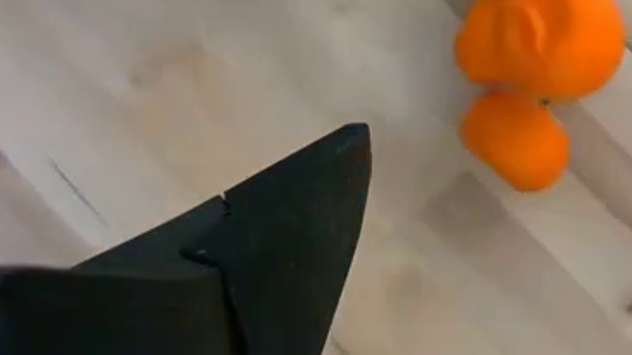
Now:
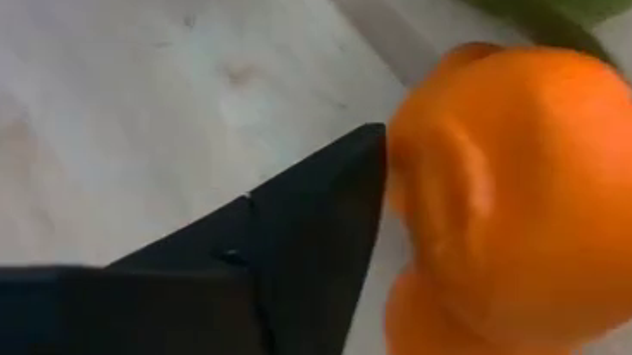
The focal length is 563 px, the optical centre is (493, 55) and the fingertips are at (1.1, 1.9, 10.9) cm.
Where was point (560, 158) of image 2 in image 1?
[577, 7]
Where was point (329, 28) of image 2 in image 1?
out of view
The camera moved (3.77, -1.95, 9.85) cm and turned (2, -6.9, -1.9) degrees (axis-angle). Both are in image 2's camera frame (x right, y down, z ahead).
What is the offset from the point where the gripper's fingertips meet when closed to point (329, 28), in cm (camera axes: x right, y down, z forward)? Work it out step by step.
In image 1: out of view, so can't triangulate
Depth ≈ 15.9 cm
Right of the camera = (x - centre x) · depth / focal length = (329 - 493) · 15.9 / 563 = -4.6 cm
Down from the camera = (y - centre y) · depth / focal length = (28 - 55) · 15.9 / 563 = -0.8 cm
From the fingertips = (right, down, depth) - fingertips = (-4.6, -0.8, 15.9) - (1.1, 1.9, 10.9) = (-5.7, -2.7, 5.0) cm
Between the fingers? no
